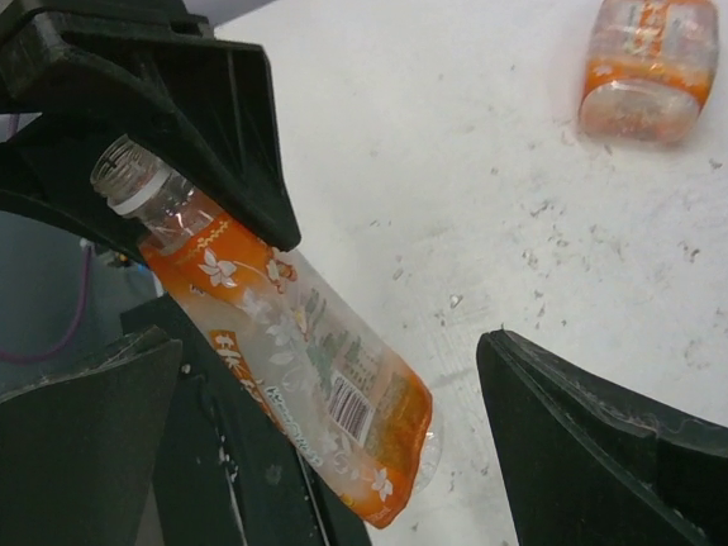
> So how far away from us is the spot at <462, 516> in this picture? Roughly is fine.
~44 cm
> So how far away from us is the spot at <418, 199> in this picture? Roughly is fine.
~56 cm
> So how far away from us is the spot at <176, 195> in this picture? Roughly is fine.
~20 cm
